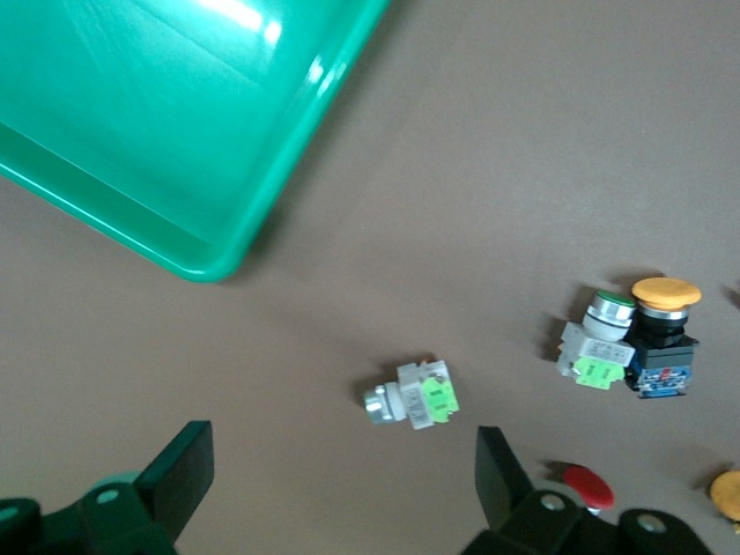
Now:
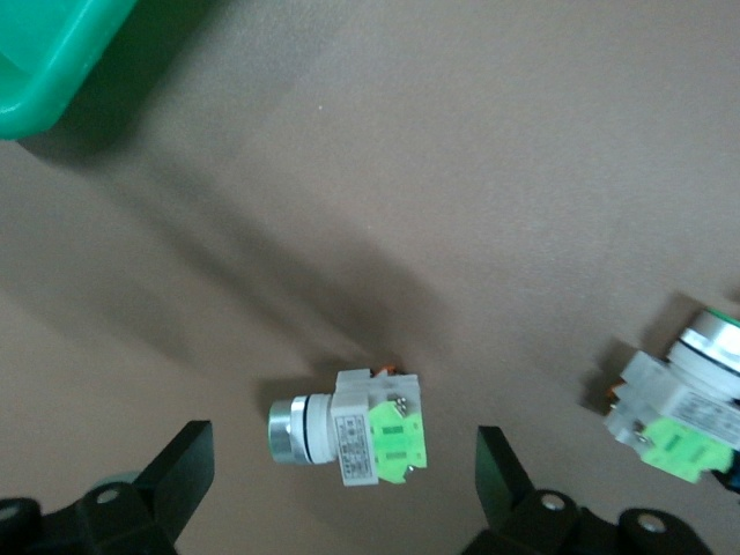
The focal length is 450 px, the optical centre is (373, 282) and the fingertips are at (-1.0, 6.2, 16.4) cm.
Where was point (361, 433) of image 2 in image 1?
[419, 397]
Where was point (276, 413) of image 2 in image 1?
[369, 397]
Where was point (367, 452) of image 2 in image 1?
[424, 408]
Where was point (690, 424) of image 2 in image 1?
[597, 358]
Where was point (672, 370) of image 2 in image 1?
[583, 330]
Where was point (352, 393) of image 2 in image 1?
[408, 377]
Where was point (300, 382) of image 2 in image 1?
[375, 377]
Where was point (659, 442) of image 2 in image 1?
[583, 371]
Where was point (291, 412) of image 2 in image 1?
[377, 394]
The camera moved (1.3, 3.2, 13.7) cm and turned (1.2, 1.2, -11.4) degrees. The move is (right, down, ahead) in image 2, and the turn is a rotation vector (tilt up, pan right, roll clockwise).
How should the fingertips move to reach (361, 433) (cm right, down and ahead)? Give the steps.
Match in image 1: (419, 397)
Lens distortion: small, but the parallax is too slight for a reliable depth
Depth by eye: about 17.2 cm
Right of the camera = (x - centre x) * depth / focal length = (361 - 373) * 17.2 / 450 = -0.5 cm
Down from the camera = (y - centre y) * depth / focal length = (433 - 282) * 17.2 / 450 = 5.8 cm
Offset = (right, down, depth) - fingertips = (-0.5, 5.8, 17.2) - (-1.0, 6.2, 16.4) = (0.5, -0.4, 0.8) cm
Between the fingers? maybe
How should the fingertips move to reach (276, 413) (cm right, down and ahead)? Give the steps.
Match in image 1: (369, 397)
Lens distortion: small
Corrected for the turn = (369, 397) rotated by (-1.2, -1.2, 11.4) degrees = (336, 403)
Parallax in x = 336 - 276 = 60 px
Pixels from centre = 336 - 373 = -37 px
Depth = (focal length * move right - pixels from centre * move ahead) / parallax = (450 * 1.3 - (-37) * 13.7) / 60 = (585 - (-506.9)) / 60 = 1091.9 / 60 = 18.2 cm
Right of the camera = (x - centre x) * depth / focal length = (276 - 373) * 18.2 / 450 = -3.9 cm
Down from the camera = (y - centre y) * depth / focal length = (413 - 282) * 18.2 / 450 = 5.3 cm
Offset = (right, down, depth) - fingertips = (-3.9, 5.3, 18.2) - (-1.0, 6.2, 16.4) = (-2.9, -0.9, 1.8) cm
Between the fingers? no
